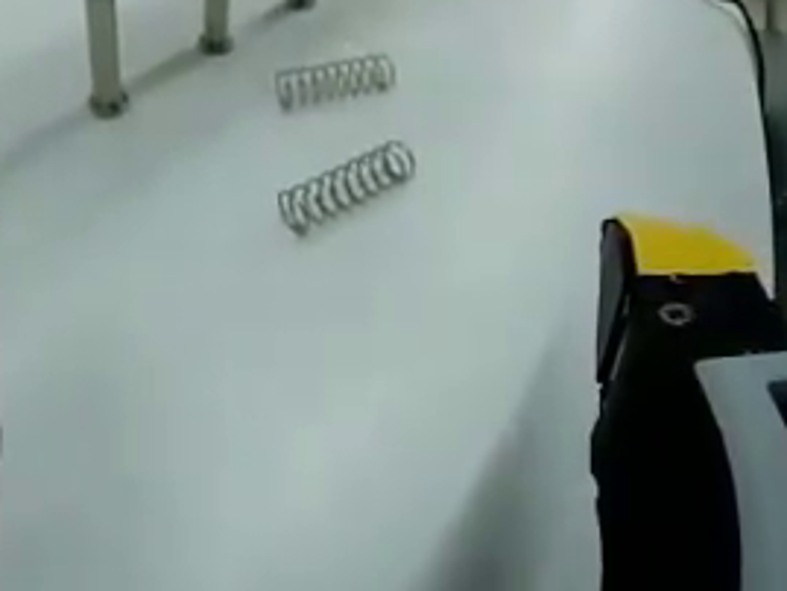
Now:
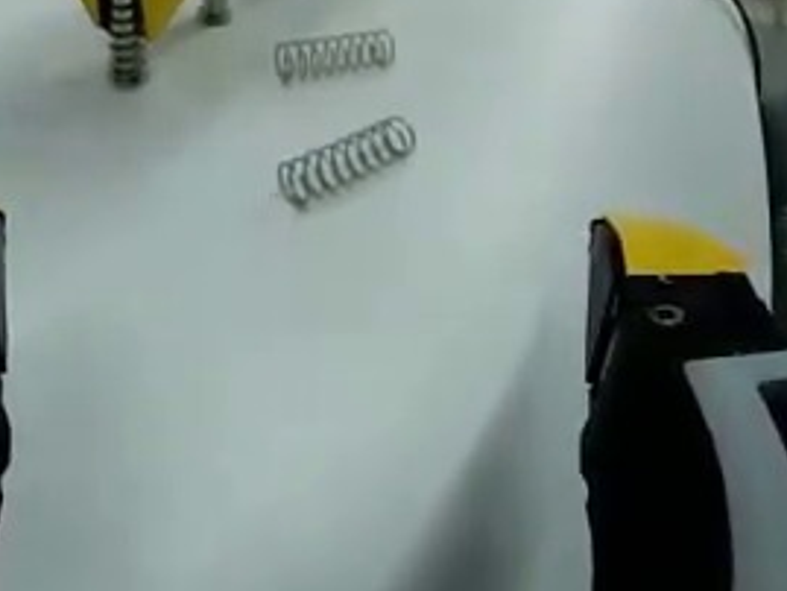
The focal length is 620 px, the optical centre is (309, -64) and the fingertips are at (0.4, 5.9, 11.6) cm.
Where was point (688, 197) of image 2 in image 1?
[694, 203]
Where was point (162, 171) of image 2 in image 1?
[160, 194]
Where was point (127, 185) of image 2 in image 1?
[124, 207]
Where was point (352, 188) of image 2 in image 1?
[352, 213]
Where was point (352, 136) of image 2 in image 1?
[352, 162]
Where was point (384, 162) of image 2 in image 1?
[384, 186]
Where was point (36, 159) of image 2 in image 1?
[35, 184]
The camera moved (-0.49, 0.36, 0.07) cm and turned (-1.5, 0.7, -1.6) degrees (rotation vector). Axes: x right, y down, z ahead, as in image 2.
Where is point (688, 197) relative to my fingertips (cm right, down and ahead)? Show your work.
Match in image 1: (694, 203)
Lens distortion: large, but it mostly cancels out here
Corrected for the turn = (694, 203) rotated by (1.5, -0.7, 1.6) degrees = (672, 192)
Disparity in x = 672 - 688 = -16 px
Pixels from centre = 672 - 309 = 363 px
Depth = (focal length · move right - pixels from centre · move ahead) / disparity = (620 · (-0.49) - 363 · 0.07) / (-16) = (-303.8 - 25.41) / (-16) = -329.21 / (-16) = 20.6 cm
Right of the camera ≈ 15.8 cm
Down from the camera ≈ 10.8 cm
Offset = (right, down, depth) - fingertips = (15.8, 10.8, 20.6) - (0.4, 5.9, 11.6) = (15.4, 4.9, 9.0) cm
Between the fingers? no
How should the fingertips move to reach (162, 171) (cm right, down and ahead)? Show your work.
Match in image 1: (160, 194)
Lens distortion: too large to triangulate
Depth by eye ≈ 19.7 cm
Right of the camera ≈ -5.0 cm
Down from the camera ≈ 8.0 cm
Offset = (right, down, depth) - fingertips = (-5.0, 8.0, 19.7) - (0.4, 5.9, 11.6) = (-5.4, 2.1, 8.1) cm
Between the fingers? no
